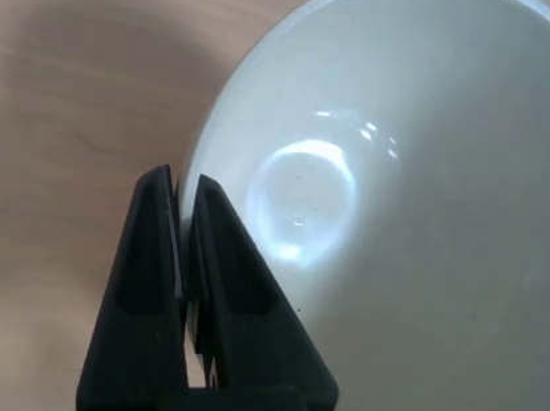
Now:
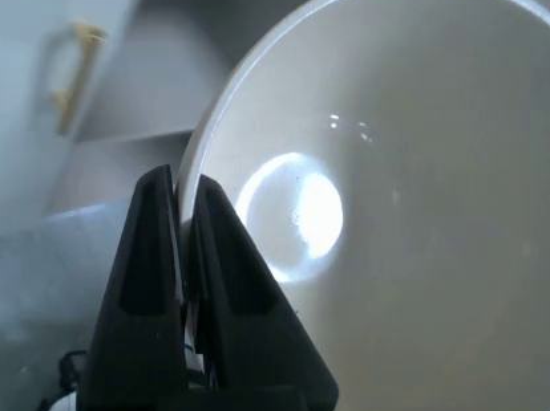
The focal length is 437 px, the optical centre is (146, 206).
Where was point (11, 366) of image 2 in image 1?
out of view
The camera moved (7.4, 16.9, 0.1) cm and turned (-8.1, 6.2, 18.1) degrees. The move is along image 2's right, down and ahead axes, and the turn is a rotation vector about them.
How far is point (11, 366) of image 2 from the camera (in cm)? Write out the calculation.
In image 1: out of view, so can't triangulate
Depth ~ 81.7 cm
